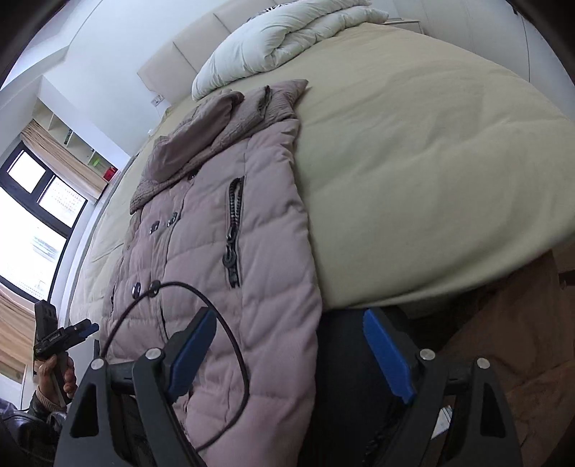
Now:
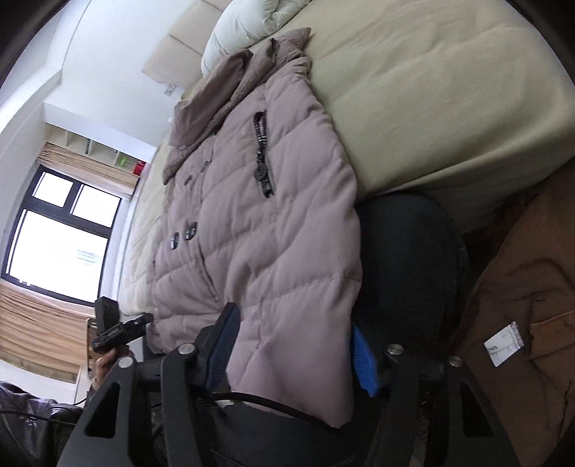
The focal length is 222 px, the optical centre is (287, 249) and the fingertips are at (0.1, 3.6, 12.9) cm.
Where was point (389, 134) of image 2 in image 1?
[362, 255]
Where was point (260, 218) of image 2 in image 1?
[224, 307]
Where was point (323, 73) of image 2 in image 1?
[309, 149]
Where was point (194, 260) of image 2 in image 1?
[154, 321]
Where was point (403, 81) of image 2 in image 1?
[389, 190]
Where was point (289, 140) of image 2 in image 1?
[264, 239]
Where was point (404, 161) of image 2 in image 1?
[370, 287]
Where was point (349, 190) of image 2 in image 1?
[313, 320]
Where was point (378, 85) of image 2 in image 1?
[363, 188]
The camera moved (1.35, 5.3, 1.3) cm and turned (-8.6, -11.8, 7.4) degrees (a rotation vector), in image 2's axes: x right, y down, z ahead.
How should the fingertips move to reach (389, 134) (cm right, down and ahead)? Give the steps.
Same point in image 1: (362, 255)
Lens distortion: too large to triangulate
Depth by eye ≈ 12.9 cm
Right of the camera ≈ 7.2 cm
Down from the camera ≈ -8.1 cm
Offset = (right, down, depth) - fingertips = (7.2, -8.1, 12.9) - (0.1, 3.6, 12.9) = (7.1, -11.7, 0.0) cm
Between the fingers? no
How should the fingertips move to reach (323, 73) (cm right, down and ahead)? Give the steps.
Same point in image 1: (309, 149)
Lens distortion: too large to triangulate
Depth by eye ≈ 20.2 cm
Right of the camera ≈ 4.3 cm
Down from the camera ≈ -21.1 cm
Offset = (right, down, depth) - fingertips = (4.3, -21.1, 20.2) - (0.1, 3.6, 12.9) = (4.2, -24.7, 7.3) cm
Between the fingers? no
